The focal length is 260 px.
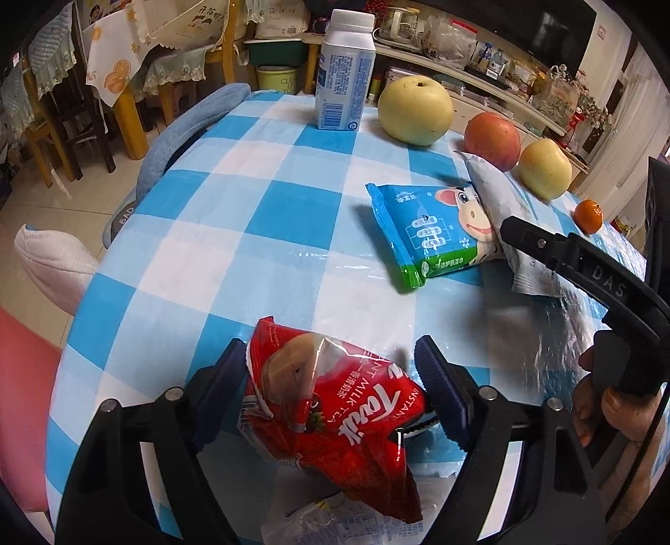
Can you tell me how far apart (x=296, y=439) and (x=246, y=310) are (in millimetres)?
73

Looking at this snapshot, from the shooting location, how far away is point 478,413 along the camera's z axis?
0.064 metres

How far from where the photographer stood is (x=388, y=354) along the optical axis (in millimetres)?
127

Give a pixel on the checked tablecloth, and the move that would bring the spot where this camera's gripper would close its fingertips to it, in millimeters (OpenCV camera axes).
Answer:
(260, 210), offset (-49, -78, 38)

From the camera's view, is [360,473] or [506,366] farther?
[506,366]

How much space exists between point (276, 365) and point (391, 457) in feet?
0.183

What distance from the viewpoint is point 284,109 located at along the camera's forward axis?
263mm

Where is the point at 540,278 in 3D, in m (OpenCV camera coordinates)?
(0.151, 0.004, 0.140)

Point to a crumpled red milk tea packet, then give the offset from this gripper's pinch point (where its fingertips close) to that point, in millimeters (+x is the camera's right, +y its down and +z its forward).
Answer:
(335, 403), offset (2, 12, -46)

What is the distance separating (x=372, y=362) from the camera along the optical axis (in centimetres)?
9.3

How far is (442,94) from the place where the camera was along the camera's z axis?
0.198m

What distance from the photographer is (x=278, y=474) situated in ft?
0.293

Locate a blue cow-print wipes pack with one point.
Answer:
(423, 231)

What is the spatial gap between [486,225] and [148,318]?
227 millimetres

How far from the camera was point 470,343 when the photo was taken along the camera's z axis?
13.5 cm

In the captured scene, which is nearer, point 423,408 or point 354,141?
point 423,408

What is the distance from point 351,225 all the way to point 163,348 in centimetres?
13.9

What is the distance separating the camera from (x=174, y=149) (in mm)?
202

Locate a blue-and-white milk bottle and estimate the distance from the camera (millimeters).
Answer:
(344, 71), 183 millimeters

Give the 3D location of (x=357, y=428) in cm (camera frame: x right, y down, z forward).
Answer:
(0.9, 5.4, 7.8)

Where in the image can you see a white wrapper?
[310, 522]

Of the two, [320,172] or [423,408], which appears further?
[320,172]
